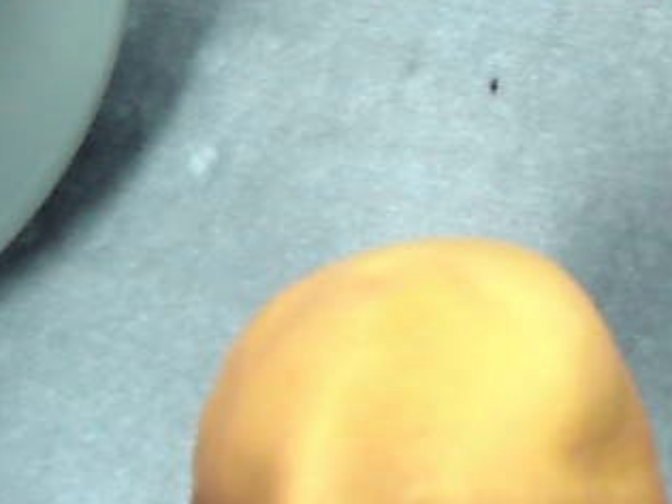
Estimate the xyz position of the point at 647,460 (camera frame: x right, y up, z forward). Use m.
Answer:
(0.034, -0.023, 0.101)

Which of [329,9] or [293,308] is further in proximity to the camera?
[329,9]

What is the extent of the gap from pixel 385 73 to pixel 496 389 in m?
0.204

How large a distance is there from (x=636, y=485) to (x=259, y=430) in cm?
4.0

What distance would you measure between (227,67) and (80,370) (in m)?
0.098

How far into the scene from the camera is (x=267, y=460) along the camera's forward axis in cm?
9.2

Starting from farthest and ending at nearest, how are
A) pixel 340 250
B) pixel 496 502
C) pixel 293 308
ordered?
pixel 340 250 → pixel 293 308 → pixel 496 502

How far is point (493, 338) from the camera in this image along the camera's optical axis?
0.312ft

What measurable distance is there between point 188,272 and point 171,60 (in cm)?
6.4

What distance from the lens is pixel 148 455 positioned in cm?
27.2

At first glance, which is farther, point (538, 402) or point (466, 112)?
point (466, 112)

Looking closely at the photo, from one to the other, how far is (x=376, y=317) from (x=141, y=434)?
19.1cm

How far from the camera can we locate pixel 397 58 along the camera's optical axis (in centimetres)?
28.5

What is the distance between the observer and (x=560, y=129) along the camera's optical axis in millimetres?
271

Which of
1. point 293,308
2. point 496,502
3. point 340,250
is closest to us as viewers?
point 496,502

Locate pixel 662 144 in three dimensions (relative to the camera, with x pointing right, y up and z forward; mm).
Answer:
(90, 30, 264)

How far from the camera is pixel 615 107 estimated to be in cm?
26.9

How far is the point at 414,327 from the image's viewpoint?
96 millimetres

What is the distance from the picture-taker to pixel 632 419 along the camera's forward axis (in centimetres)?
10.0

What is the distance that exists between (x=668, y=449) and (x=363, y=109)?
0.128 m

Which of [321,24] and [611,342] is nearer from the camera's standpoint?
[611,342]

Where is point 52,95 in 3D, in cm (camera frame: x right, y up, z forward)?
(-6.9, 3.8, 24.9)

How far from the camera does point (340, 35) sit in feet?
0.953
